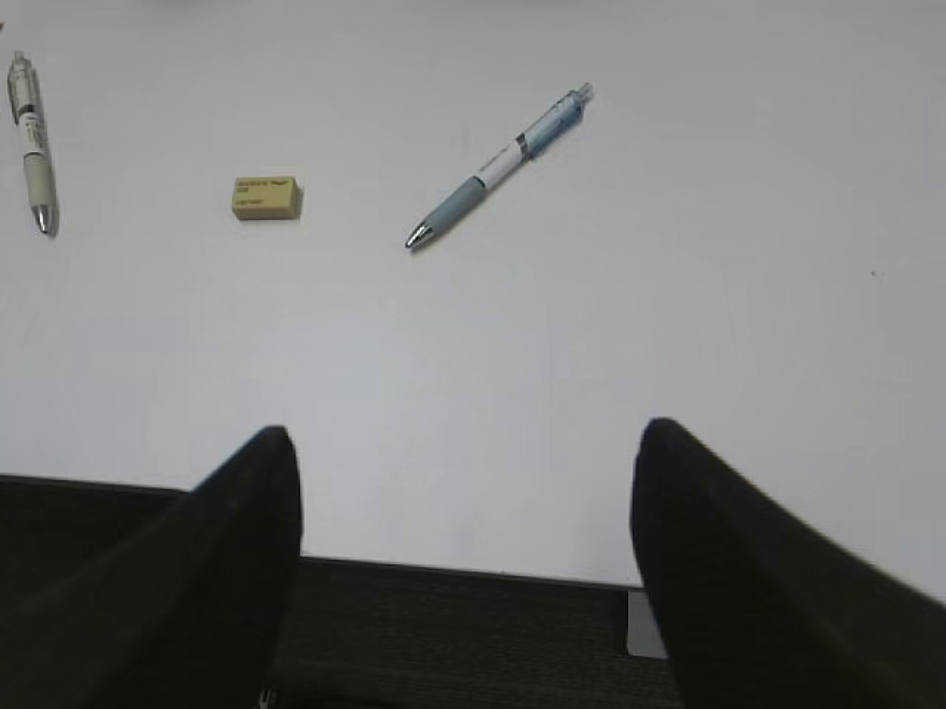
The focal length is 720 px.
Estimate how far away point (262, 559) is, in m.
0.101
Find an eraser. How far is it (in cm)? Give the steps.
Location: (268, 197)
Edge pixels: (232, 198), (302, 198)
Apparent span = 302 − 232 = 70 px
Physical span ≈ 3.6 cm
Distance from the camera = focal length × physical span ÷ apparent span = 720 × 3.6 ÷ 70 = 37.0 cm
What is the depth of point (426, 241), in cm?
38.0
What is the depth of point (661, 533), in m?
0.107
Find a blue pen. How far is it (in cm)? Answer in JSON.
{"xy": [500, 163], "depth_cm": 38.9}
